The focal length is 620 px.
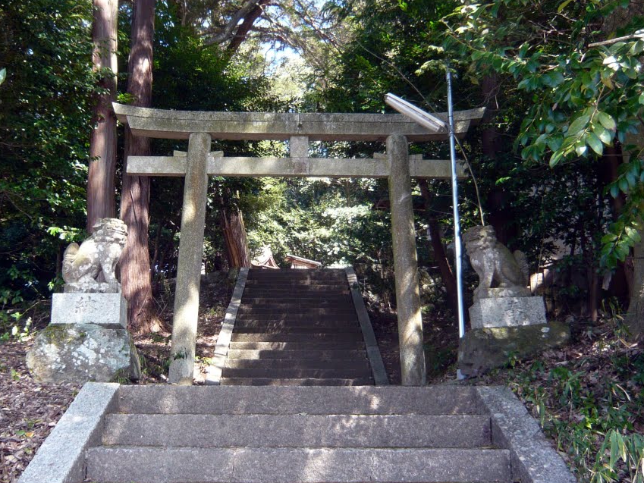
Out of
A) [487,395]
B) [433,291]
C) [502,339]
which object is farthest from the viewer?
[433,291]

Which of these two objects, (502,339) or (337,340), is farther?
(337,340)

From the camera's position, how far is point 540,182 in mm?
8390

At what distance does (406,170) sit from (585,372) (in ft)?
10.0

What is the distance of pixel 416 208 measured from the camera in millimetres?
10268

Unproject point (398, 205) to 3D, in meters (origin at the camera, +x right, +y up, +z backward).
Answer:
(0.86, 0.40, -7.01)

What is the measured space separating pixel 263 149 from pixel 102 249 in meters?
7.95

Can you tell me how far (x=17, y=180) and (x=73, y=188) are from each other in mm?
813

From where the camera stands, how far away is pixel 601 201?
8136 millimetres

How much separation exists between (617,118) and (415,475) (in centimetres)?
261

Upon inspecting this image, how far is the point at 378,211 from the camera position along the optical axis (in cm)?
1253

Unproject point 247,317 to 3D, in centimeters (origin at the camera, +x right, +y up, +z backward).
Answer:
(-128, -130, -1051)

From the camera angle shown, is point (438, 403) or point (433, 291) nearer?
point (438, 403)

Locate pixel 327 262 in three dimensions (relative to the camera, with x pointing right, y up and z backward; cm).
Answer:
(15, -64, -1841)

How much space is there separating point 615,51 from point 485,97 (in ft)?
16.8

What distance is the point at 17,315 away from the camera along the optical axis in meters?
7.79

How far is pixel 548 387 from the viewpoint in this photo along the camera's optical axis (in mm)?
5016

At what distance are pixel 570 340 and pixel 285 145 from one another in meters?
11.0

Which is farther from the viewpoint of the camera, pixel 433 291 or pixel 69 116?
pixel 433 291

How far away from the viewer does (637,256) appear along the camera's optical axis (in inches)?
220

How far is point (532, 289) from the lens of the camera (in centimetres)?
1092

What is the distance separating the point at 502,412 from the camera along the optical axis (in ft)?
15.4

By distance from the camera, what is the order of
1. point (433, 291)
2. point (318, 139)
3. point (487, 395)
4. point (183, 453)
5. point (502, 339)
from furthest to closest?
point (433, 291) → point (318, 139) → point (502, 339) → point (487, 395) → point (183, 453)
